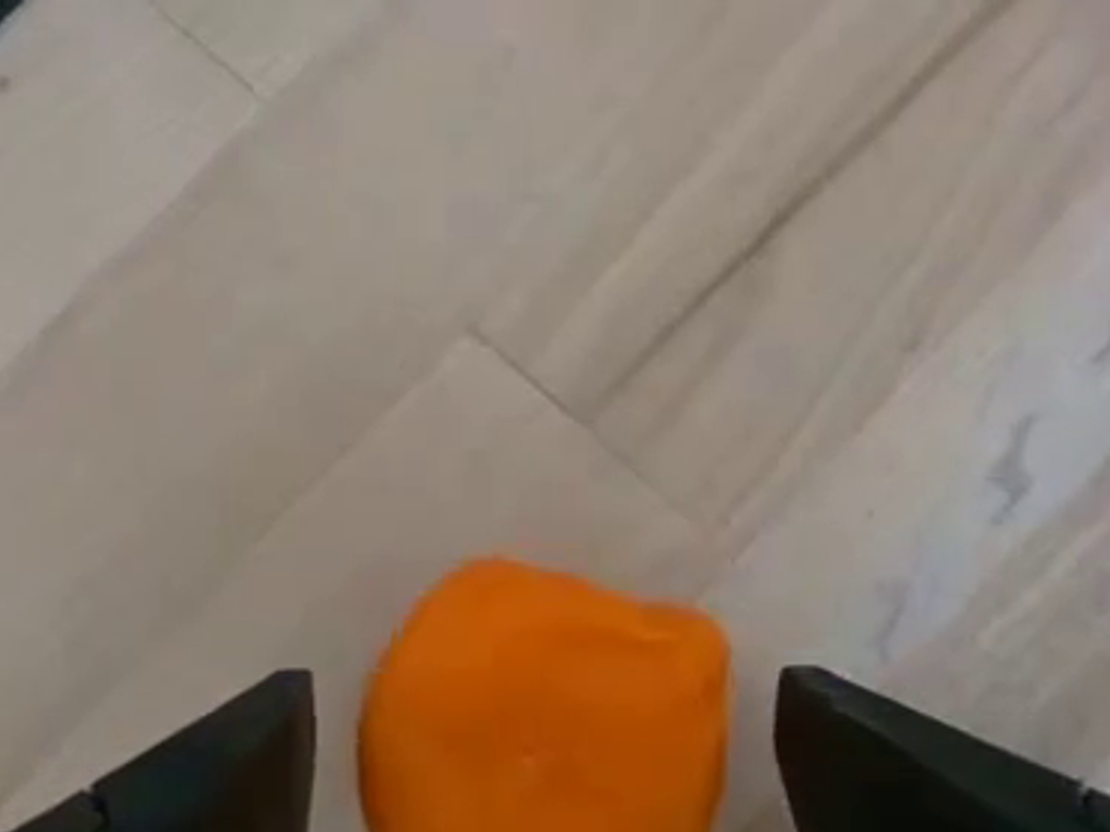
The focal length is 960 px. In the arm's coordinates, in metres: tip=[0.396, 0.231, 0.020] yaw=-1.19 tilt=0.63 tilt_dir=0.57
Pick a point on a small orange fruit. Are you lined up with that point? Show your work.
Small orange fruit: at (541, 758)
Where the gripper would land if it went straight down: (543, 701)
Error right in the picture: about 0.001 m
Error up in the picture: about -0.007 m
Picture right, in the arm's axes = (cos(yaw), sin(yaw)) = (cos(-1.19), sin(-1.19)) = (0.372, -0.928)
Picture up, in the arm's axes = (-sin(yaw), cos(yaw)) = (0.928, 0.372)
Move = error right * picture right + error up * picture up = 0.001 * (0.372, -0.928) + (-0.007) * (0.928, 0.372) = (-0.006, -0.004) m
New position = tip + move = (0.396, 0.231) + (-0.006, -0.004) = (0.390, 0.227) m
Distance to move = sqrt((-0.006)^2 + (-0.004)^2) = 0.007 m
Lined up (within 0.02 m)? 0.007 < 0.02, so yes
